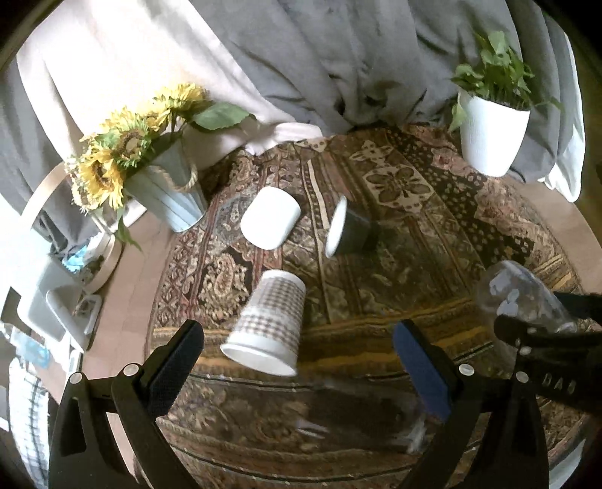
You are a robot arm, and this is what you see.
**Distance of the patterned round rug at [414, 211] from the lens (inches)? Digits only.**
12

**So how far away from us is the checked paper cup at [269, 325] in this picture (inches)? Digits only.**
7

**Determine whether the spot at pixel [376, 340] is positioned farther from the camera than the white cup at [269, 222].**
No.

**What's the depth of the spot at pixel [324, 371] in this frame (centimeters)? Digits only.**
21

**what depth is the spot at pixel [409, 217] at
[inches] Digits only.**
12

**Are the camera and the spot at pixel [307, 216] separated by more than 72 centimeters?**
No.

